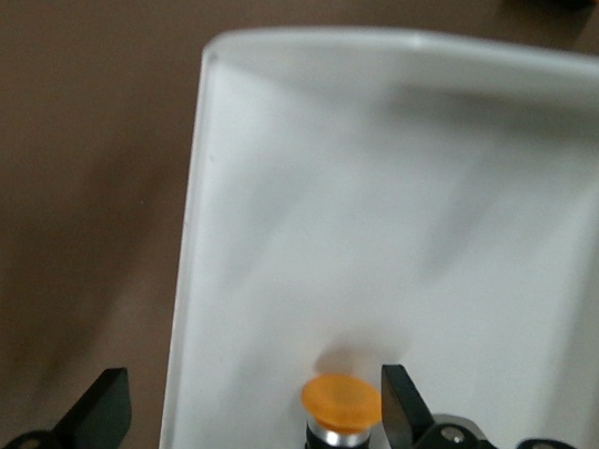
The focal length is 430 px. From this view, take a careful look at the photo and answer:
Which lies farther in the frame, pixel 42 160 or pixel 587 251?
pixel 42 160

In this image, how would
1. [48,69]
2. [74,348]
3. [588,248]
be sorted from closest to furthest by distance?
[588,248] → [48,69] → [74,348]

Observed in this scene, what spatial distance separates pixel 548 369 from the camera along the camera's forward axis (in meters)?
0.23

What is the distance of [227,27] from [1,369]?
40.7cm

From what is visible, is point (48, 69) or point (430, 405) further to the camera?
point (48, 69)

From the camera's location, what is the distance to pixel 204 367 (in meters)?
0.22

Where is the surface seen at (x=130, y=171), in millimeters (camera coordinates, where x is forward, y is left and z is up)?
(398, 160, 50)

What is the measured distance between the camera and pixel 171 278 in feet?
1.37

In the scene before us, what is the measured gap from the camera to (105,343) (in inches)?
16.69

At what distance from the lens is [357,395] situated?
0.21 m

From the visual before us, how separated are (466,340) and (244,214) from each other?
0.426 ft

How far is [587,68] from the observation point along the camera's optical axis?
165mm

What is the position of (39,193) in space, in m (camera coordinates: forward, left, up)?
(0.396, 0.247, 0.029)

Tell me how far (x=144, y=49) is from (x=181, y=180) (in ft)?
0.40

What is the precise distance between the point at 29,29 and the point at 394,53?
0.38m

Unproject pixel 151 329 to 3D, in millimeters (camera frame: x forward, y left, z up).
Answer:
(424, 148, -105)

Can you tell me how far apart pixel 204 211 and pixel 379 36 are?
11.2 cm

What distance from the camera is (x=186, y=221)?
21.0 cm

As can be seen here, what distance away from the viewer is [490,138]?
20.0cm

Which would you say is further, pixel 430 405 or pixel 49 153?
pixel 49 153

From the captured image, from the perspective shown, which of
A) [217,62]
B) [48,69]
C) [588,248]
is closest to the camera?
[217,62]

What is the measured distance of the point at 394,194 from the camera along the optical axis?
20.7 cm

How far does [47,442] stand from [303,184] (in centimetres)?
14.2
